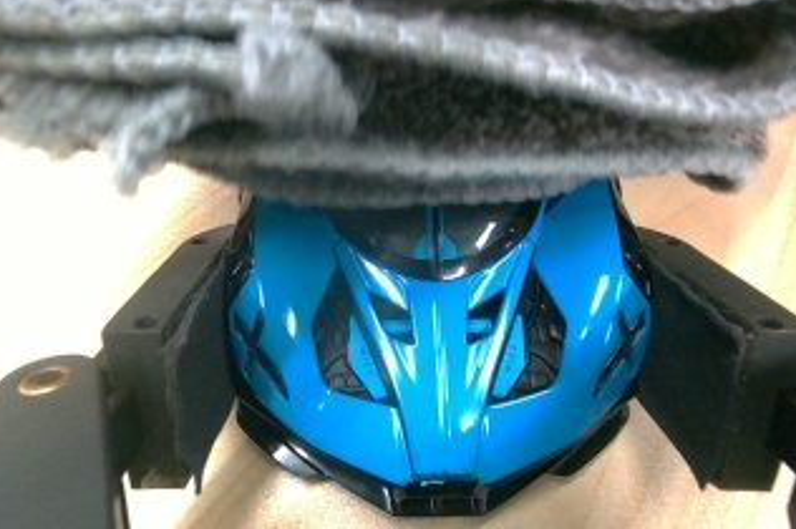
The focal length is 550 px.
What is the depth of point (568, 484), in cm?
9.1
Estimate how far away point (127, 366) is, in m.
0.062
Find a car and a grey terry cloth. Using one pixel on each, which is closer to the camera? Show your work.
Car: pixel (437, 328), depth: about 7.6 cm
Grey terry cloth: pixel (356, 64), depth: about 5.5 cm
Comparison: 5.5 < 7.6
Closer to the camera: grey terry cloth
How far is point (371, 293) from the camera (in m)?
0.079
